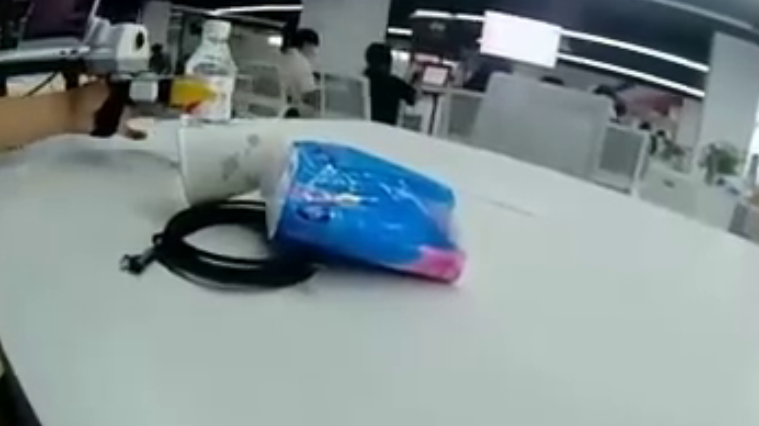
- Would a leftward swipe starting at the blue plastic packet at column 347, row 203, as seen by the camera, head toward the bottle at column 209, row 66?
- Yes
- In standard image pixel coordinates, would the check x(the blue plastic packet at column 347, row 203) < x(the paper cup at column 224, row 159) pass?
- No
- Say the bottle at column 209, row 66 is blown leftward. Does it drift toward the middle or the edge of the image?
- The edge
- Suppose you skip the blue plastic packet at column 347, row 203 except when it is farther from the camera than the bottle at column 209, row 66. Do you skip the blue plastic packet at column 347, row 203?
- Yes
